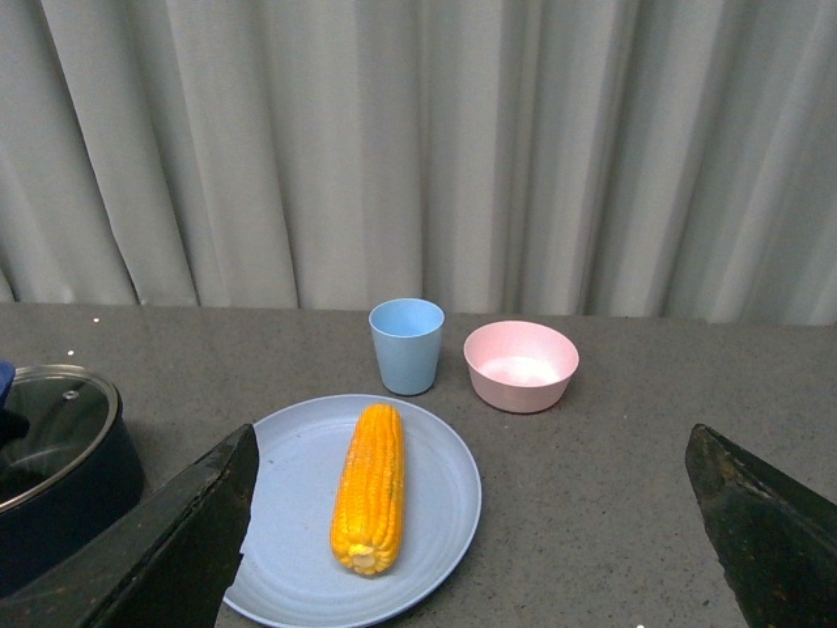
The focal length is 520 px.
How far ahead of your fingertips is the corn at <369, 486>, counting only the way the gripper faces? 19.6 centimetres
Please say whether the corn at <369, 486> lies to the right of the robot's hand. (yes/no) no
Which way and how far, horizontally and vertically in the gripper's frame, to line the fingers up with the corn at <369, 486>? left: 4.5 centimetres, then down: 23.0 centimetres
